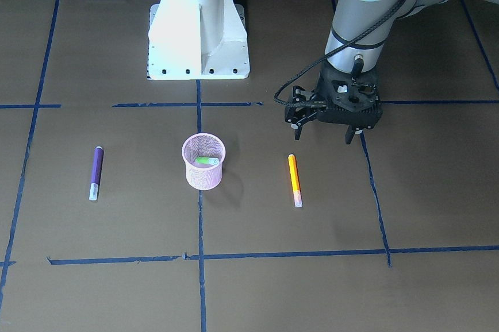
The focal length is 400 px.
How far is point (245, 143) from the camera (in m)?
0.96
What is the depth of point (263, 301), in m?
0.80
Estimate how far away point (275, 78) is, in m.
1.04
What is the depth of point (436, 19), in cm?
116.2
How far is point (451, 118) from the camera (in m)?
1.01
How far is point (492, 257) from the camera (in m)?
0.86
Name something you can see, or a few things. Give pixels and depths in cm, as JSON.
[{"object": "orange highlighter pen", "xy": [295, 177], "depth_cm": 91.6}, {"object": "purple highlighter pen", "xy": [98, 154], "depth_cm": 91.8}, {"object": "white pillar with base", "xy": [188, 39], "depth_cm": 100.9}]
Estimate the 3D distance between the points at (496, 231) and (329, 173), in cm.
39.0
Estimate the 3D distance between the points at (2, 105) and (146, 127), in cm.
35.6
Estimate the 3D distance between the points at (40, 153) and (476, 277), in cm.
100.4
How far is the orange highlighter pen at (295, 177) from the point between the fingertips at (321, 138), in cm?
20.2
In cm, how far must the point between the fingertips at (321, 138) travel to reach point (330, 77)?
17.5
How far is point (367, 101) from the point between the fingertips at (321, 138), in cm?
18.8
